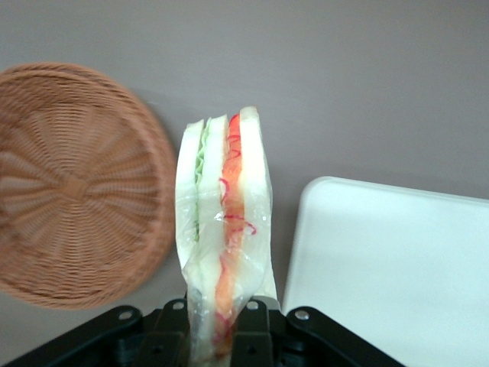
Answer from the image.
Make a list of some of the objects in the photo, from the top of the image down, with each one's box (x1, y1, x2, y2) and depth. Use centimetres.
- brown wicker basket: [0, 63, 176, 309]; 38.6 cm
- white plastic tray: [283, 177, 489, 367]; 40.1 cm

